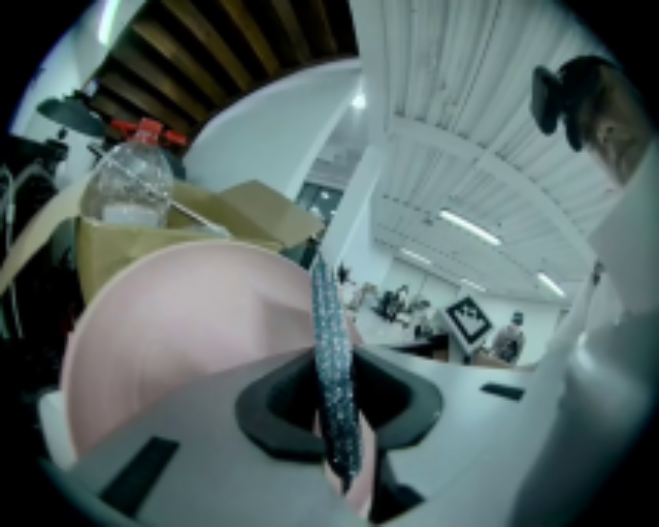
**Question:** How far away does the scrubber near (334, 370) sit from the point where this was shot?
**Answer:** Roughly 62 mm from the viewpoint.

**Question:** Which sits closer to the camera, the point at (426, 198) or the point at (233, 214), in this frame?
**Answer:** The point at (233, 214) is closest.

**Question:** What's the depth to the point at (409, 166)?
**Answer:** It's about 1938 mm away.

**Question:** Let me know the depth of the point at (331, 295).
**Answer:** I'd say 81 mm.

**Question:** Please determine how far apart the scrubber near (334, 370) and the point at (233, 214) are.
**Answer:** ~796 mm

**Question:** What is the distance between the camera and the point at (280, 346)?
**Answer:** 147 mm or so.

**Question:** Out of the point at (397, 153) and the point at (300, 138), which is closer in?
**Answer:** Pretty sure it's the point at (300, 138).

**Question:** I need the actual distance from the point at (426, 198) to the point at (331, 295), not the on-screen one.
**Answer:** It comes to 3184 mm.

